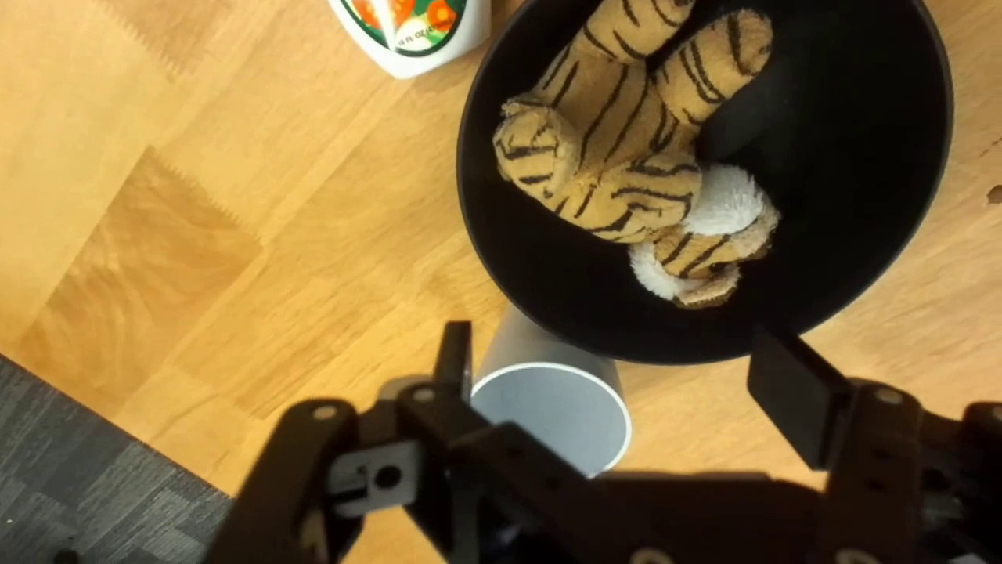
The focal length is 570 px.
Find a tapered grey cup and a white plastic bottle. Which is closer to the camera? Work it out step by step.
Tapered grey cup: at (548, 416), depth ≈ 30.1 cm
White plastic bottle: at (415, 30), depth ≈ 21.7 cm
Compare the depths: 21.7 < 30.1
Answer: white plastic bottle
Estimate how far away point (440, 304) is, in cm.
34.2
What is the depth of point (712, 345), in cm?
25.7
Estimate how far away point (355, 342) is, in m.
0.367
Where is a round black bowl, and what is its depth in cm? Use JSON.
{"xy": [845, 258], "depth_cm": 23.4}
